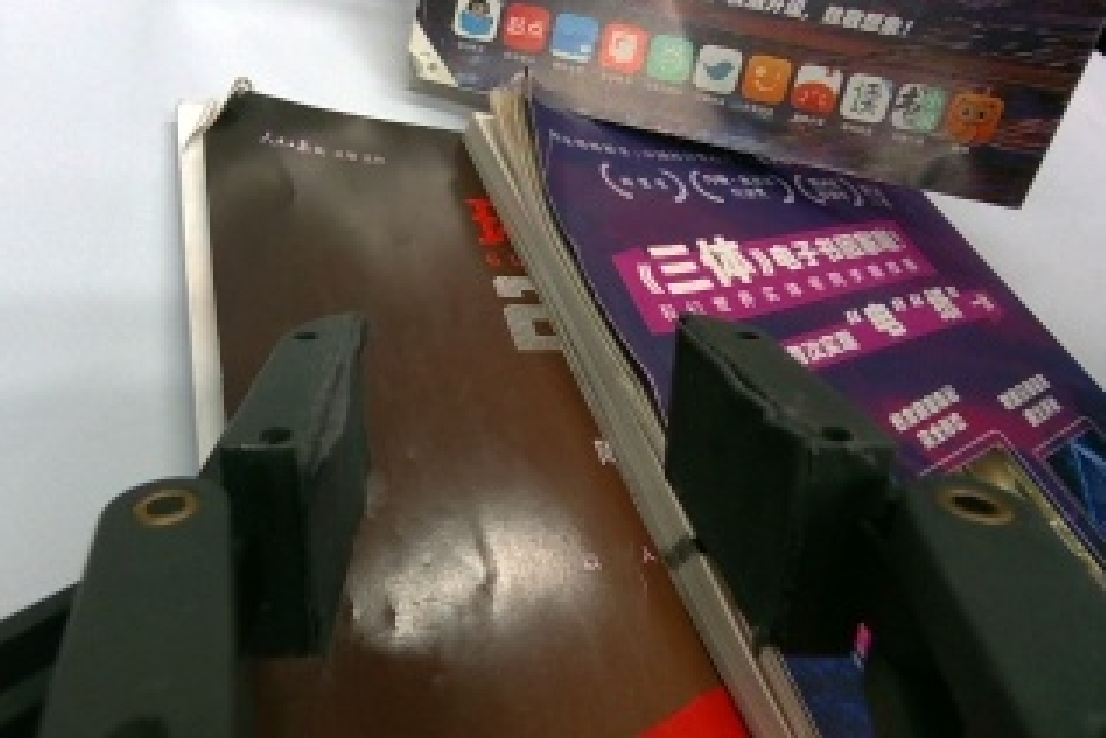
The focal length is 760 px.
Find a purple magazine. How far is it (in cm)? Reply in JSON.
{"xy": [852, 36], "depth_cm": 22.2}
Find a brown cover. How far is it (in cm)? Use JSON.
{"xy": [516, 634], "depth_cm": 13.1}
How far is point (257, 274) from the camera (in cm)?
16.1
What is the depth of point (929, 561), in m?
0.060
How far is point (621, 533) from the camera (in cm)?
15.1
